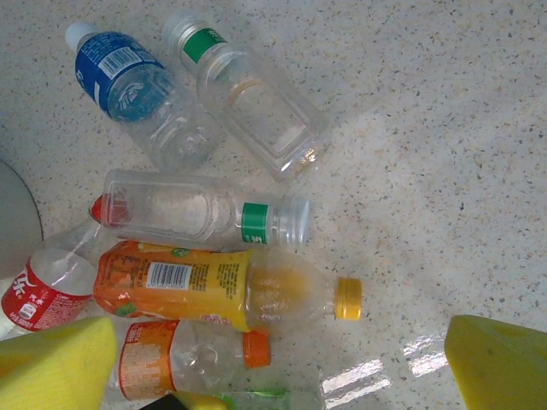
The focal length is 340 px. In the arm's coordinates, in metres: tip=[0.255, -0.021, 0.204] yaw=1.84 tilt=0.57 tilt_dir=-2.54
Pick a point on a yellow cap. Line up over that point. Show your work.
Yellow cap: at (349, 299)
Where the gripper would land: (326, 265)
Gap right in the image ≈ 0.018 m
Gap up in the image ≈ -0.020 m
Image right, in the arm's axes = (cos(yaw), sin(yaw)) = (cos(1.84), sin(1.84)) = (-0.266, 0.964)
Image up, in the arm's axes = (-sin(yaw), cos(yaw)) = (-0.964, -0.266)
Move = gap right × image right + gap up × image up = 0.018 × (-0.266, 0.964) + (-0.020) × (-0.964, -0.266) = (0.014, 0.023) m
New position = tip + move = (0.255, -0.021) + (0.014, 0.023) = (0.269, 0.002) m
Distance to move = √(0.014² + 0.023²) = 0.027 m
Lined up before the move (within 0.02 m)? 0.027 ≥ 0.02, so no
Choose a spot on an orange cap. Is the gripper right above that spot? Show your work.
Orange cap: at (256, 349)
Where the gripper would land: (326, 265)
Gap right in the image ≈ -0.052 m
Gap up in the image ≈ -0.062 m
Image right, in the arm's axes = (cos(yaw), sin(yaw)) = (cos(1.84), sin(1.84)) = (-0.266, 0.964)
Image up, in the arm's axes = (-sin(yaw), cos(yaw)) = (-0.964, -0.266)
Move = gap right × image right + gap up × image up = -0.052 × (-0.266, 0.964) + (-0.062) × (-0.964, -0.266) = (0.074, -0.034) m
New position = tip + move = (0.255, -0.021) + (0.074, -0.034) = (0.329, -0.055) m
Distance to move = √(0.074² + (-0.034)²) = 0.081 m
Lined up (within 0.02 m)? 0.081 ≥ 0.02, so no
